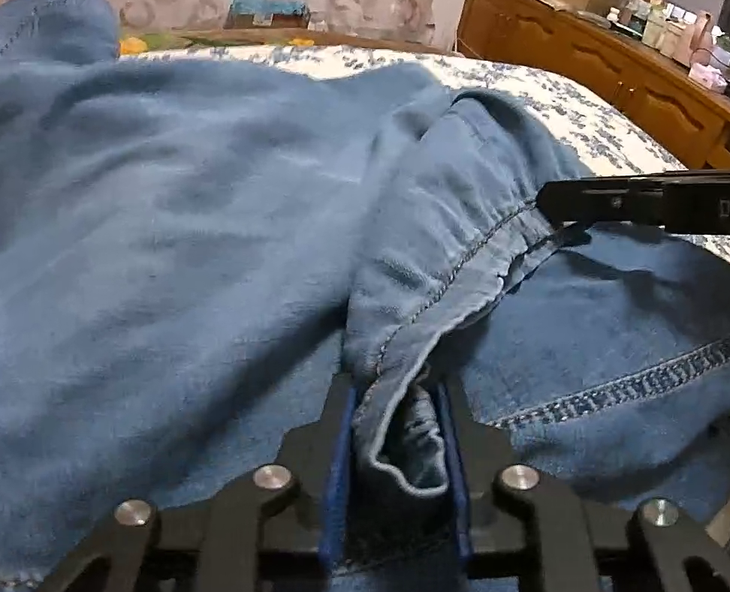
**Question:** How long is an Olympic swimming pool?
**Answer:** 50 metres

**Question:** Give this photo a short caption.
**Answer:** Gripper pinching blue denim on a bed

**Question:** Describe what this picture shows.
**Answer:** A black gripper is holding the edge of a blue denim garment spread over a flowered bed cover, with wooden cabinets in the background.

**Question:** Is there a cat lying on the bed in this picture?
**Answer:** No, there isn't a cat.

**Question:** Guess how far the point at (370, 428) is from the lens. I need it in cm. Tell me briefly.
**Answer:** Close to 10.5 cm.

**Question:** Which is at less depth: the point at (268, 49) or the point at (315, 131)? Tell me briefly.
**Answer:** The closer one is the point at (315, 131).

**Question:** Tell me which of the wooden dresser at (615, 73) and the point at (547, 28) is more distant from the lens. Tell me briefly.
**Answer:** The point at (547, 28) is more distant.

